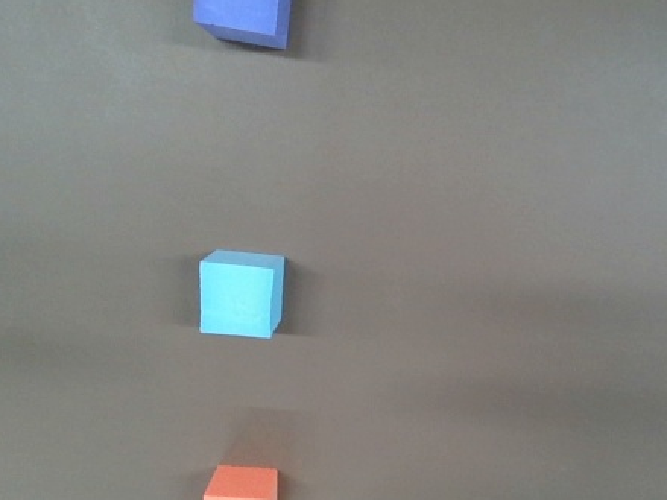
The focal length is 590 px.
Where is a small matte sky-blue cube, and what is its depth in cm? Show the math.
Position in the image: (242, 284)
Endpoints: (238, 335), (242, 253)
Size in the image = sqrt((242 - 238)^2 + (335 - 253)^2) = 82 px
Actual size ≈ 7.1 cm
Distance from the camera = focal length * actual size / size in the image = 590 * 7.1 / 82 = 51.1 cm
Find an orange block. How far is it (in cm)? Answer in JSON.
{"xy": [242, 493], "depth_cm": 56.1}
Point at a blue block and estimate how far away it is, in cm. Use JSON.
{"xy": [242, 6], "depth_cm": 42.5}
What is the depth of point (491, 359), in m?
0.572
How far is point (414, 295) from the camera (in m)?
0.551
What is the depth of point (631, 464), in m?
0.610
